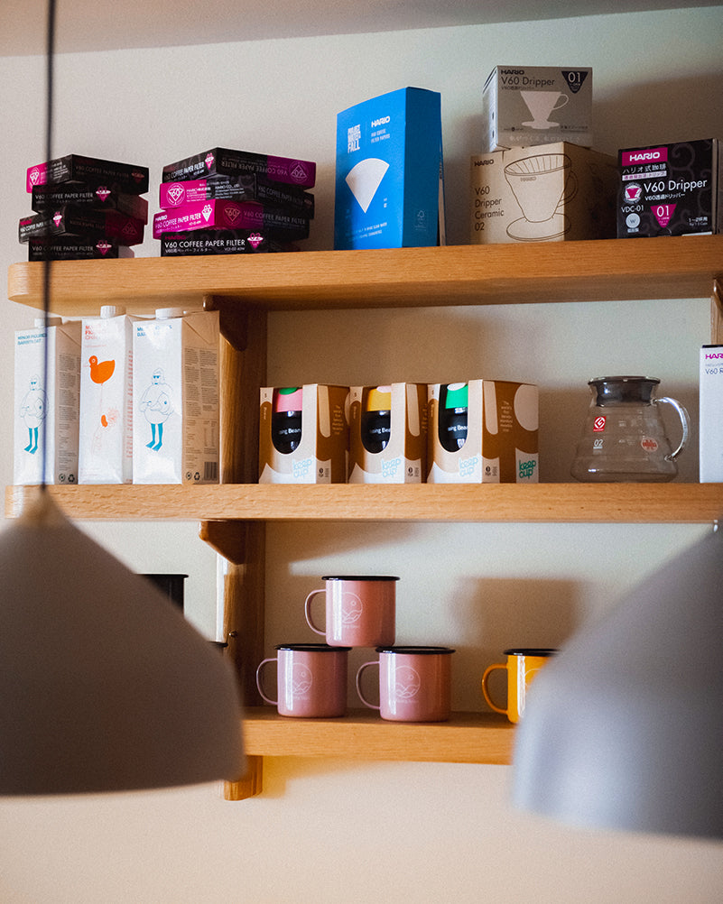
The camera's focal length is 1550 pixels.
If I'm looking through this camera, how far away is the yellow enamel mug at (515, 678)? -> 173.8 centimetres.
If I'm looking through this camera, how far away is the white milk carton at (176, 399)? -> 177.7 centimetres.
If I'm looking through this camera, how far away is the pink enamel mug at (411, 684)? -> 175.2 centimetres.
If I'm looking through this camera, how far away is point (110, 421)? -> 180.6 centimetres.
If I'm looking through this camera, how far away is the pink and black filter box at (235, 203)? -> 180.5 centimetres.
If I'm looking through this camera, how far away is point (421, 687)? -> 175.2 centimetres.
